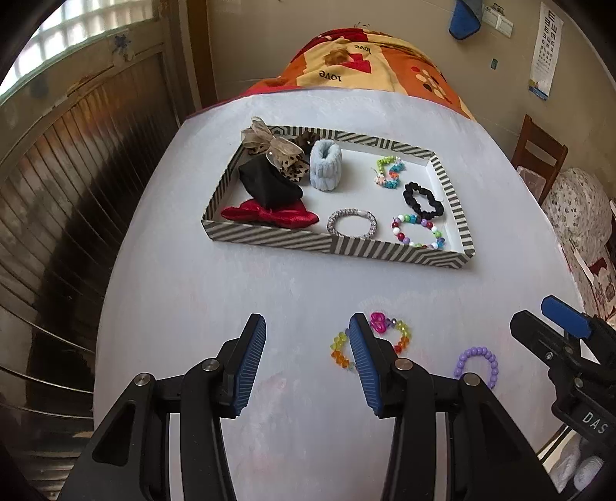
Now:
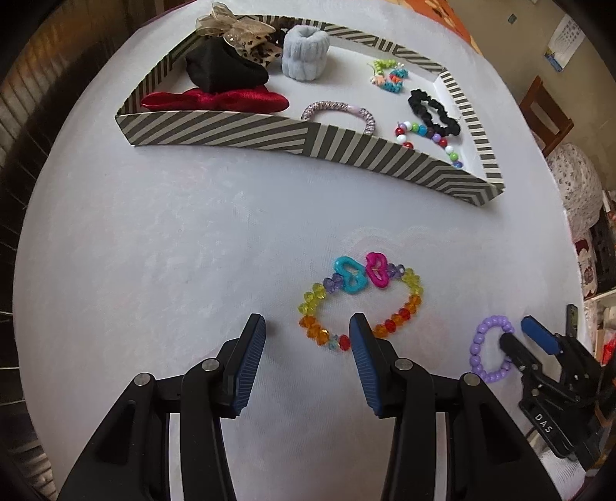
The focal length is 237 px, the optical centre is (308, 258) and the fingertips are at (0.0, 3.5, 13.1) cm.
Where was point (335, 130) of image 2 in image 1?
[348, 239]
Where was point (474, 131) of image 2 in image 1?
[454, 209]
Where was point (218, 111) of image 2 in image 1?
[276, 228]
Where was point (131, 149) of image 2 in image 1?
[211, 242]
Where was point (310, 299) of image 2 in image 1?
[337, 341]
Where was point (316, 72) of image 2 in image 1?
[334, 183]
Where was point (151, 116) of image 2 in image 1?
[230, 226]
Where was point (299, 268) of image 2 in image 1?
[330, 324]
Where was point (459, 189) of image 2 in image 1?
[438, 261]
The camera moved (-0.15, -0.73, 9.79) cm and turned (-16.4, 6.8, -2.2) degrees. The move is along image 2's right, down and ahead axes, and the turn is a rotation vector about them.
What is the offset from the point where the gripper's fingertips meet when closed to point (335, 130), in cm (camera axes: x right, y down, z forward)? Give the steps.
Match in image 1: (348, 239)
Lens distortion: too large to triangulate
Depth: about 13.1 cm
Right of the camera: about 1.7 cm
Down from the camera: about -7.9 cm
From the fingertips = (right, down, depth) - fingertips = (1.7, -7.9, 13.1) - (0.0, 3.5, 13.1) = (1.7, -11.4, 0.0) cm
Would closing now pinch that exact spot? no
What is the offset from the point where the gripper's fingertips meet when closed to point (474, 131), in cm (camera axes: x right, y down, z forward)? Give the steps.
Match in image 1: (454, 209)
Lens distortion: too large to triangulate
Depth: about 18.7 cm
Right of the camera: about 18.4 cm
Down from the camera: about -14.1 cm
From the fingertips = (right, down, depth) - fingertips = (18.4, -14.1, 18.7) - (0.0, 3.5, 13.1) = (18.4, -17.6, 5.6) cm
Would closing now pinch that exact spot? no
